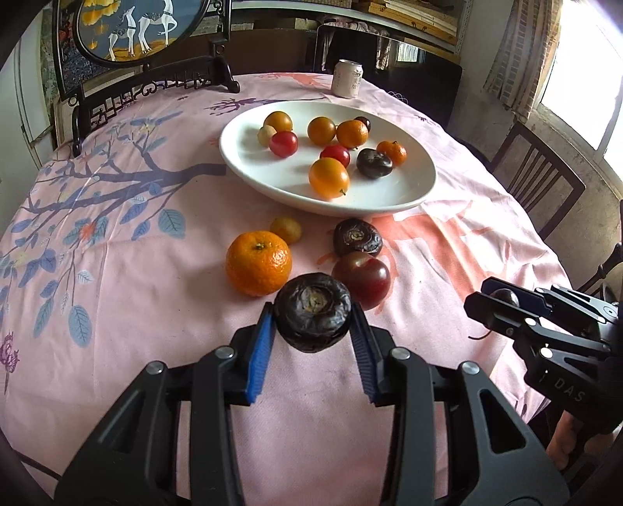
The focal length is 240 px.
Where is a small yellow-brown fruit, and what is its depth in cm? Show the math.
Pixel: (286, 230)
Opposite edges: (275, 219), (300, 238)
Apparent span = √((300 - 275)² + (238 - 219)²) = 31 px
Actual span ≈ 2.5 cm
Distance from the camera = focal length · actual span / apparent span = 240 · 2.5 / 31 = 19.4 cm
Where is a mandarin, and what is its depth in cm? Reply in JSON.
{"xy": [259, 263], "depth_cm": 14.5}
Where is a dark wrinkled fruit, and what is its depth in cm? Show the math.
Pixel: (312, 317)
Opposite edges: (303, 274), (324, 349)
Apparent span = √((324 - 303)² + (349 - 274)²) = 78 px
Actual span ≈ 3.9 cm
Distance from the camera = focal length · actual span / apparent span = 240 · 3.9 / 78 = 12.0 cm
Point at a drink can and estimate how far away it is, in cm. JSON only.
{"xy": [347, 78], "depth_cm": 43.3}
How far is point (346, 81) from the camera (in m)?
0.440
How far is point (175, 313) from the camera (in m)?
0.145
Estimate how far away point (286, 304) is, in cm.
11.1
